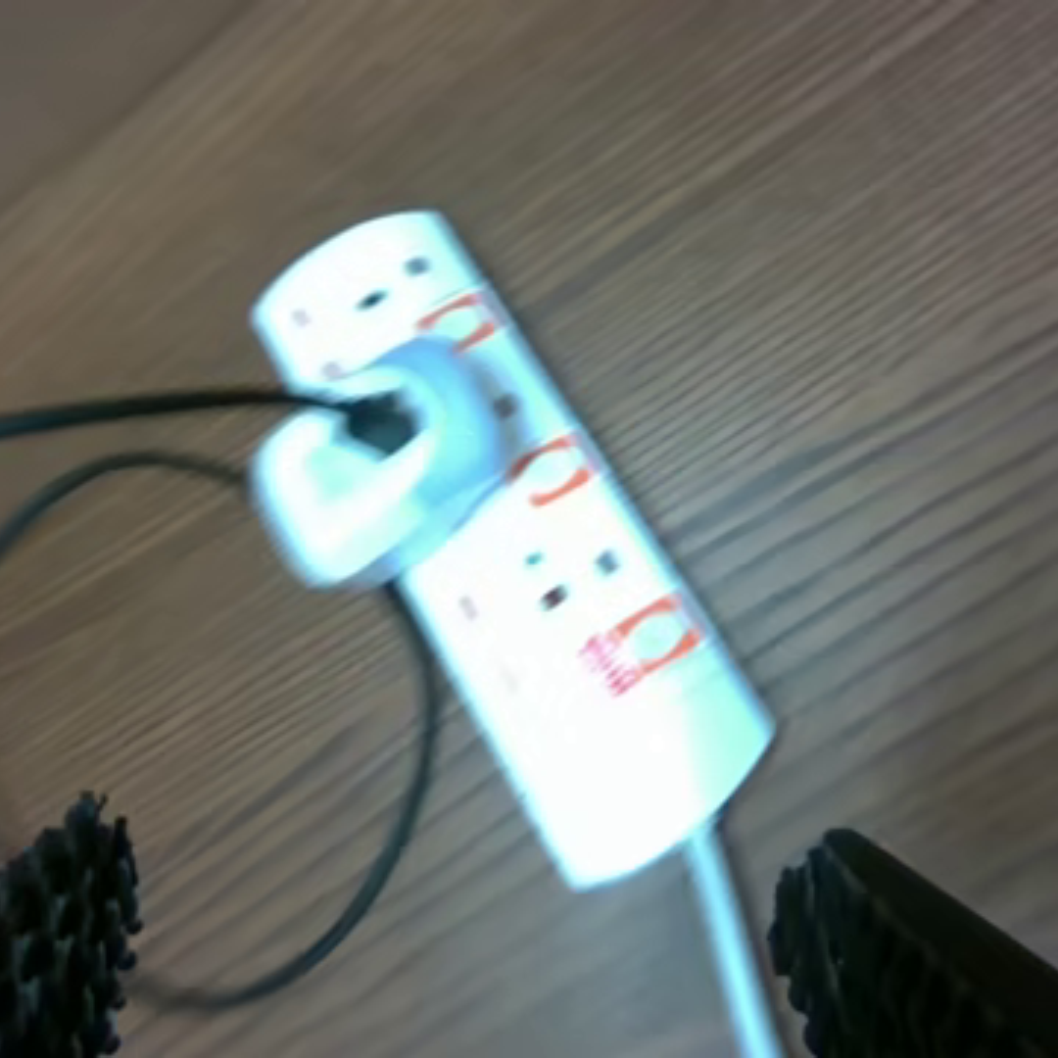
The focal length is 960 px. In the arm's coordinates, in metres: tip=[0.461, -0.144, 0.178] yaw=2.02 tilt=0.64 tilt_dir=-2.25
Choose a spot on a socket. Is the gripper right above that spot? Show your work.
Socket: at (606, 695)
Going straight down, the gripper lands at: (680, 742)
Offset right in the picture ~ -0.020 m
Offset up in the picture ~ 0.012 m
Picture right, in the arm's axes = (cos(yaw), sin(yaw)) = (cos(2.02), sin(2.02)) = (-0.434, 0.901)
Picture up, in the arm's axes = (-sin(yaw), cos(yaw)) = (-0.901, -0.434)
Move = offset right * picture right + offset up * picture up = -0.020 * (-0.434, 0.901) + 0.012 * (-0.901, -0.434) = (-0.002, -0.023) m
New position = tip + move = (0.461, -0.144) + (-0.002, -0.023) = (0.459, -0.167) m
Distance to move = sqrt((-0.002)**2 + (-0.023)**2) = 0.023 m
Lined up (within 0.02 m)? 0.023 >= 0.02, so no
